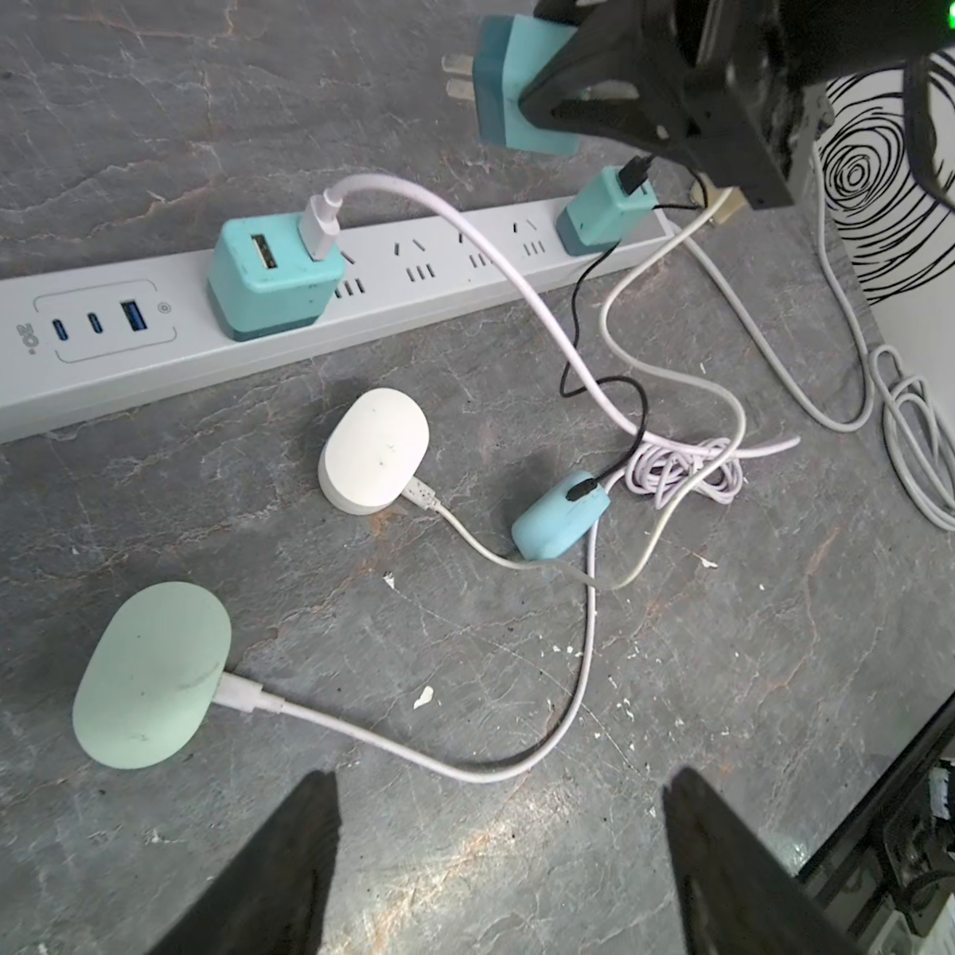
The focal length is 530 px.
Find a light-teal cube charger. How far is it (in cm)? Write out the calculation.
Location: (554, 525)
Endpoints: (521, 553), (598, 484)
Apparent size = sqrt((598 - 521)^2 + (553 - 484)^2) = 103 px
True size: about 5.3 cm
Distance = focal length * true size / apparent size = 530 * 5.3 / 103 = 27.3 cm
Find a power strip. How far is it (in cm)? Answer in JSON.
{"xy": [18, 356], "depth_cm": 18.6}
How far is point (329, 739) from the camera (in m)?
0.229
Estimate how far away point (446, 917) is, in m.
0.233
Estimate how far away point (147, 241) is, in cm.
24.6
